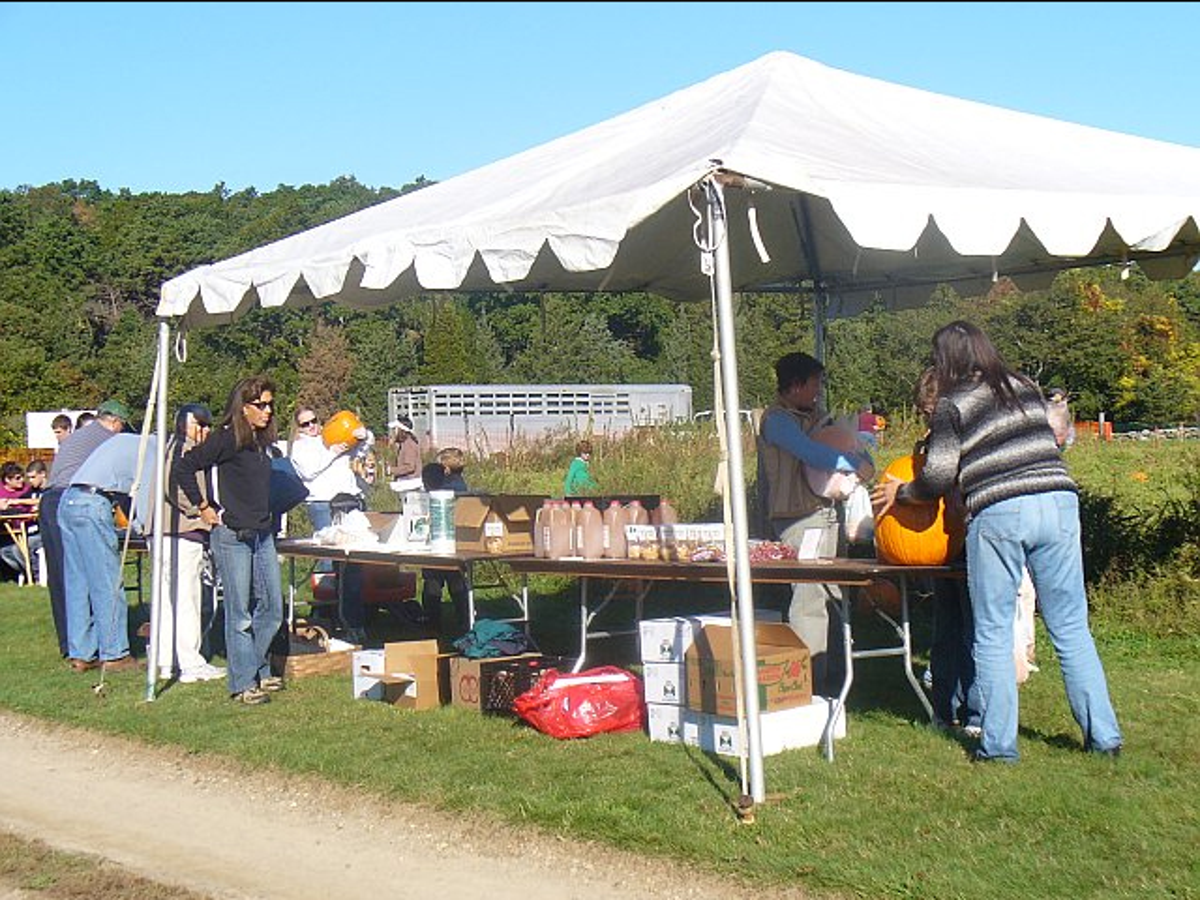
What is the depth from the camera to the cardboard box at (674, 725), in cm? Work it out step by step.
Edges: (646, 719), (702, 725)
Physical span across the line of sight ≈ 26.7 cm
Span in pixels = √((702 - 646)² + (725 - 719)²) = 56 px
Focal length ≈ 1490 px
Depth = focal length · physical span / span in pixels = 1490 · 26.7 / 56 = 710.4 cm
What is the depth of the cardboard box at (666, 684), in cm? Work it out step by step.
Edges: (643, 684), (685, 684)
Physical span across the line of sight ≈ 20.1 cm
Span in pixels = 685 - 643 = 42 px
Depth = focal length · physical span / span in pixels = 1490 · 20.1 / 42 = 713.1 cm
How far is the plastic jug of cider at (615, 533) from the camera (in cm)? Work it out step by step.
Edges: (615, 500), (615, 558)
Physical span across the line of sight ≈ 30.9 cm
Span in pixels = 558 - 500 = 58 px
Depth = focal length · physical span / span in pixels = 1490 · 30.9 / 58 = 793.8 cm
